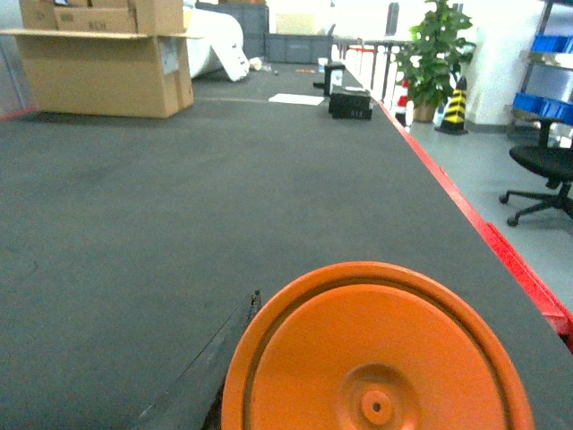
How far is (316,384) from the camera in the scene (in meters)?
0.065

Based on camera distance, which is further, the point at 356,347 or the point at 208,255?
the point at 208,255

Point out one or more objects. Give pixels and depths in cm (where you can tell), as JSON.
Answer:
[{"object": "striped cone", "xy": [456, 102]}, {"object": "orange cap", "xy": [376, 359], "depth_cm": 6.5}, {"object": "office chair", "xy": [542, 171]}, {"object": "potted plant", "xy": [434, 49]}]

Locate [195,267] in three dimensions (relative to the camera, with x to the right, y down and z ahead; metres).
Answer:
(-0.133, 0.060, 0.492)

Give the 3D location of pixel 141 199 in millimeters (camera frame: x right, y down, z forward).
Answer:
(-283, -45, 669)

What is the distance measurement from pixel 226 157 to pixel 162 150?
0.172 m

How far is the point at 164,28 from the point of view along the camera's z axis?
112.1 centimetres

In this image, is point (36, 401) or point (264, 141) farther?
point (264, 141)

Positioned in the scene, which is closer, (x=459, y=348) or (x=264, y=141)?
(x=459, y=348)

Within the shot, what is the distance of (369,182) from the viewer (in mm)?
780

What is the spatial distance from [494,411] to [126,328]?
16.00 inches

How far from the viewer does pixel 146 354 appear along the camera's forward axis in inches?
14.37

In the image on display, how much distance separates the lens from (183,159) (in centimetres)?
86.4

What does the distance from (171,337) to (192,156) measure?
0.590 meters

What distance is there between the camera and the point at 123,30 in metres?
1.097

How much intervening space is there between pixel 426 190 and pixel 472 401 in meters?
0.745

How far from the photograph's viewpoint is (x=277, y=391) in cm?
6.4

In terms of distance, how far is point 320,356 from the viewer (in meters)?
0.065
